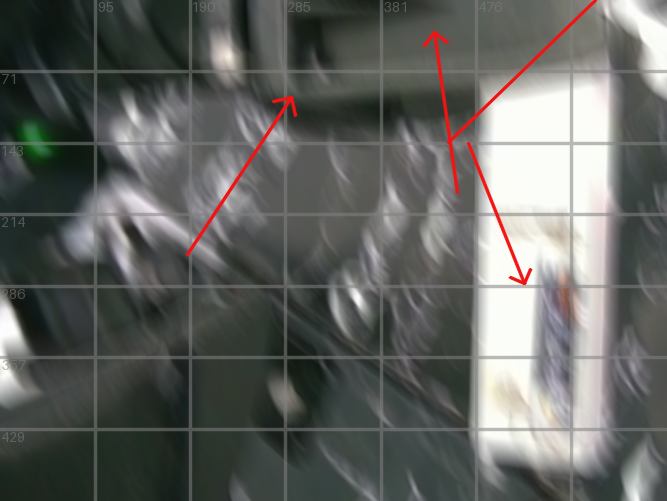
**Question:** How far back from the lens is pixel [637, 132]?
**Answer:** 36.0 centimeters

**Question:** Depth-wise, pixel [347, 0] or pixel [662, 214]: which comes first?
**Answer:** pixel [347, 0]

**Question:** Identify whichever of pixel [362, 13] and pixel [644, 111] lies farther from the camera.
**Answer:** pixel [644, 111]

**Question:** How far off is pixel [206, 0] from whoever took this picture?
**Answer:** 21.0 centimeters

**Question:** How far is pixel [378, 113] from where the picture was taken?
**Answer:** 23.0 centimeters

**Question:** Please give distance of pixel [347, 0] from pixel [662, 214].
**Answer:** 22.3 centimeters

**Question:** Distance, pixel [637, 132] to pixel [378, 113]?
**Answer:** 18.7 centimeters

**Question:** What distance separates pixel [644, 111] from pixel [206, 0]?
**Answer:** 23.4 centimeters

